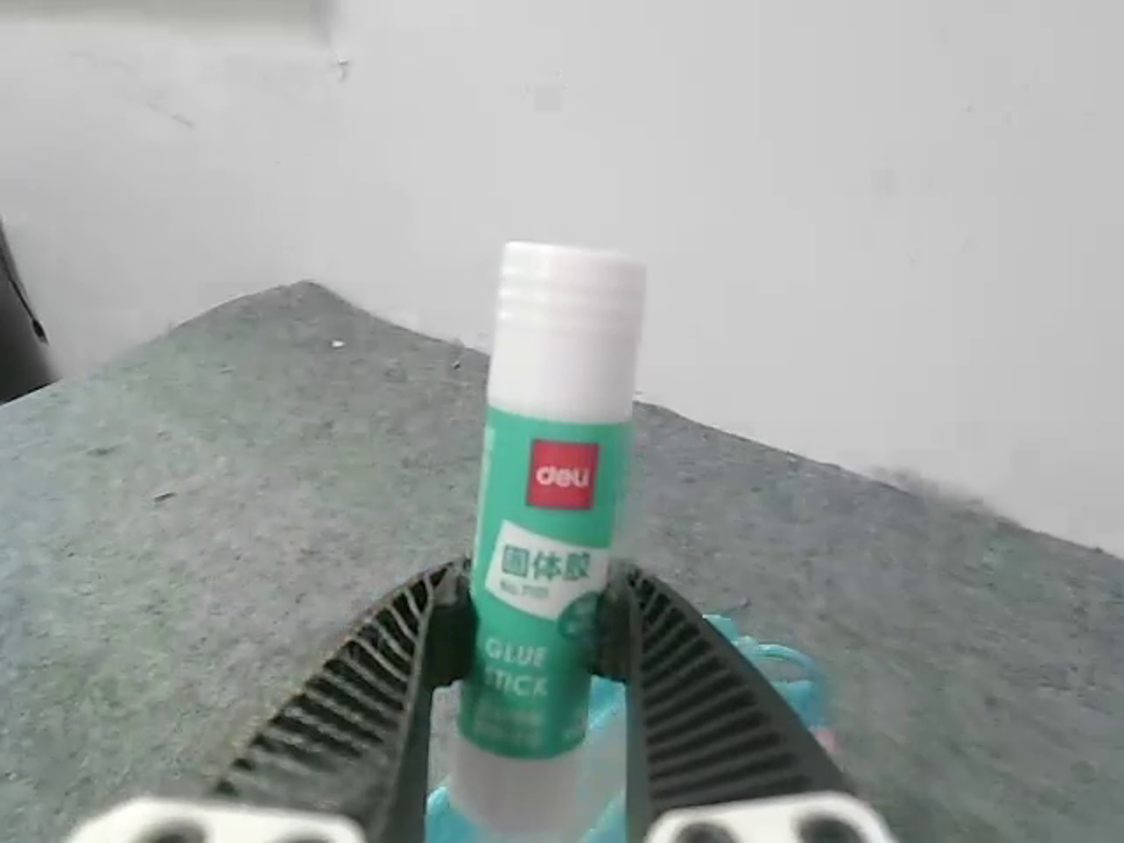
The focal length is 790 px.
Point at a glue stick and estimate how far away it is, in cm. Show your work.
Position in the image: (571, 302)
Endpoints: (477, 534), (610, 547)
Size in the image = sqrt((610 - 477)^2 + (547 - 534)^2) = 134 px
True size: about 2.1 cm
Distance = focal length * true size / size in the image = 790 * 2.1 / 134 = 12.4 cm
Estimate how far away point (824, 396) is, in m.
0.51
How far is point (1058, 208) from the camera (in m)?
0.40
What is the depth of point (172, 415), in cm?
52.2
